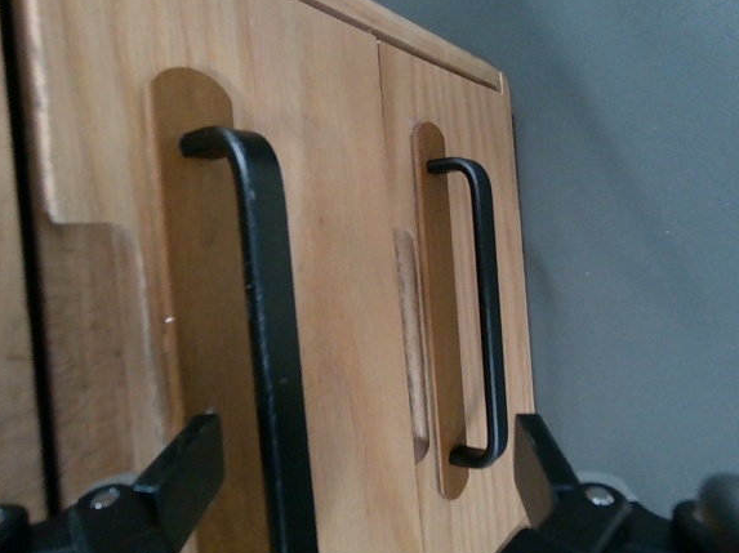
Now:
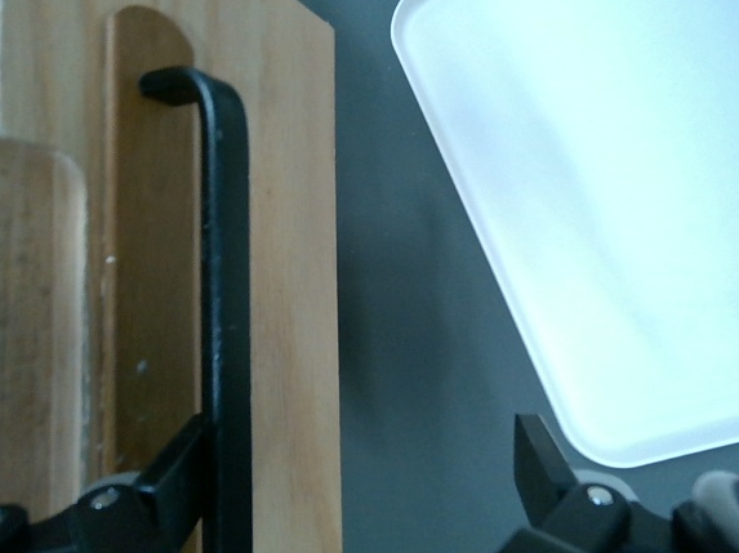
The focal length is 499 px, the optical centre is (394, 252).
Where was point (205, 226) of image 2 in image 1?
moved
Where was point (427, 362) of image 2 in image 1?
out of view
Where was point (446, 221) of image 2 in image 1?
out of view
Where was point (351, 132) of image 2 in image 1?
[660, 64]
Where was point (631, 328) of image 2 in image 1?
out of view
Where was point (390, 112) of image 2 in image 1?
[731, 27]
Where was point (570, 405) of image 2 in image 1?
out of view
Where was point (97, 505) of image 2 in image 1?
on the gripper
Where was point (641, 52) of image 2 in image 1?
out of view
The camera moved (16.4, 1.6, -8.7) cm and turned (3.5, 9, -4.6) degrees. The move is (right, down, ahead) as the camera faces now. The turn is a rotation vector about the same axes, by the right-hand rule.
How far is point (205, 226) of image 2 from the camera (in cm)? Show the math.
Same point in image 1: it moved, so can't triangulate
Depth by eye ≈ 13.3 cm
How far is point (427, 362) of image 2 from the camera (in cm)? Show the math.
Same point in image 1: out of view, so can't triangulate
Depth by eye ≈ 40.0 cm
